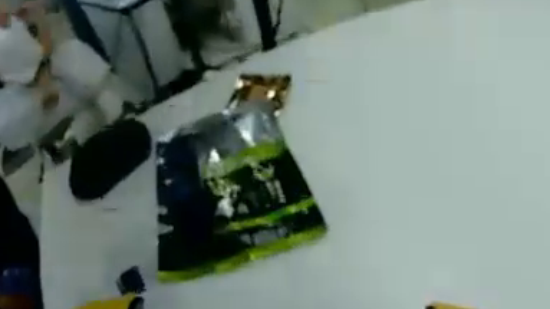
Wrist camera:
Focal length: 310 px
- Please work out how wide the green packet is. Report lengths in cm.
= 11.3
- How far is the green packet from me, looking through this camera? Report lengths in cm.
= 21.6
